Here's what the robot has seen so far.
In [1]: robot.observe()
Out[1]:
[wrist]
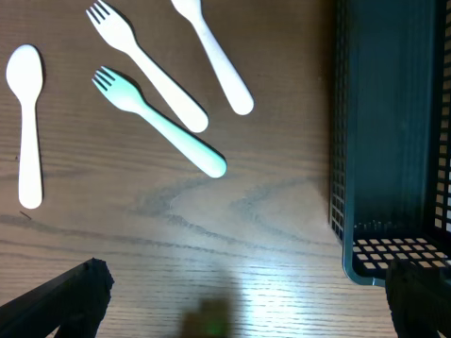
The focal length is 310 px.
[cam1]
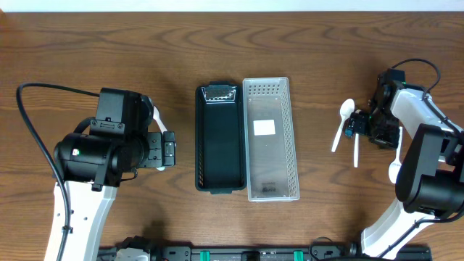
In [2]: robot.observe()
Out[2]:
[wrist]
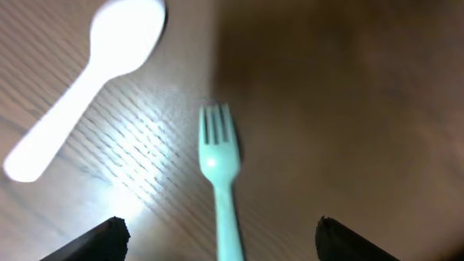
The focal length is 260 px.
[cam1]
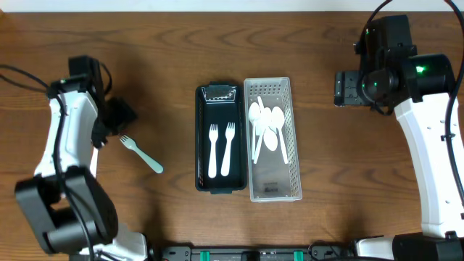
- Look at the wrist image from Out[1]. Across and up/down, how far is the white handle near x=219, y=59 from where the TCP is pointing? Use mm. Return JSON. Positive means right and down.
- {"right_mm": -25, "down_mm": -36}
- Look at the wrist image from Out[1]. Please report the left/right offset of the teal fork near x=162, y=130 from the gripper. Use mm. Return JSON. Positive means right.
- {"right_mm": -82}
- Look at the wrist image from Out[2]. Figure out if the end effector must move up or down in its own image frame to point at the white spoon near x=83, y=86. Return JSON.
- {"value": "up"}
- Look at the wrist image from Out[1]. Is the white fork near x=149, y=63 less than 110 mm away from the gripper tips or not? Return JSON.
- {"value": false}
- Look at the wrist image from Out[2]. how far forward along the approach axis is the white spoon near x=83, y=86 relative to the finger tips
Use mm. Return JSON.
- {"value_mm": 88}
